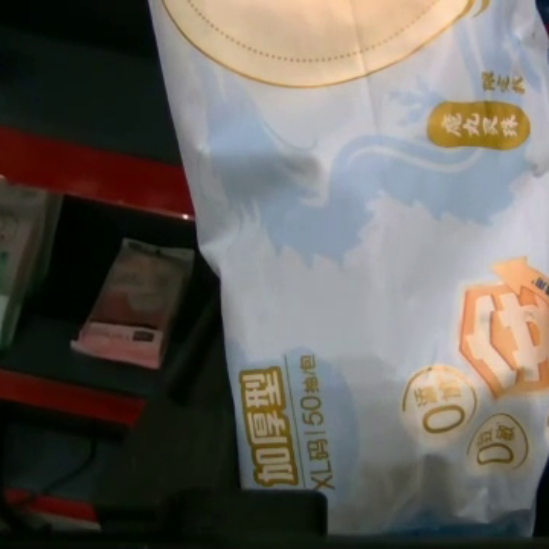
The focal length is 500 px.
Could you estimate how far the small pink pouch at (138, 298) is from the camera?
Maybe 76.7 cm.

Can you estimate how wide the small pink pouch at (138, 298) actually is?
Maybe 12.1 cm.

